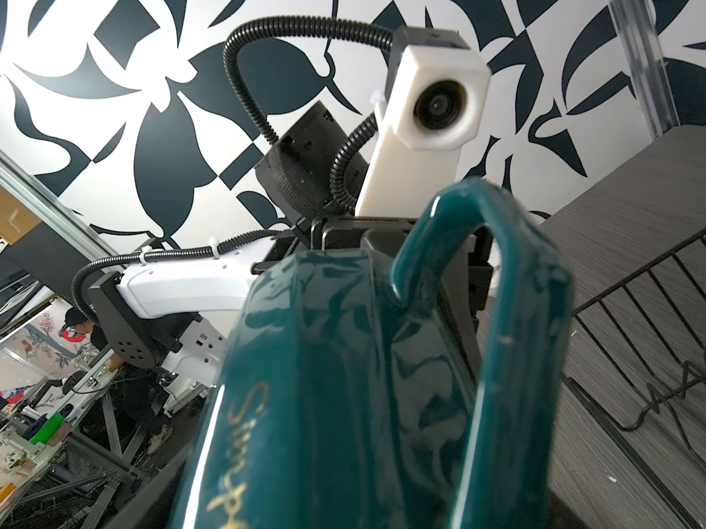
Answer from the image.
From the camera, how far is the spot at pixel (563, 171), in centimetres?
69.6 centimetres
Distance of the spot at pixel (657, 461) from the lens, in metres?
0.316 metres
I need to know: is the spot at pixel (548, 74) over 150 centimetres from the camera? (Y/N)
N
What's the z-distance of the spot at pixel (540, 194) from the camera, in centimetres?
71.1 centimetres
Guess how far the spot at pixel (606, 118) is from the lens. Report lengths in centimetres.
66.0 centimetres
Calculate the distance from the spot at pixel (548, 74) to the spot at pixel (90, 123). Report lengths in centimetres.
84.5 centimetres
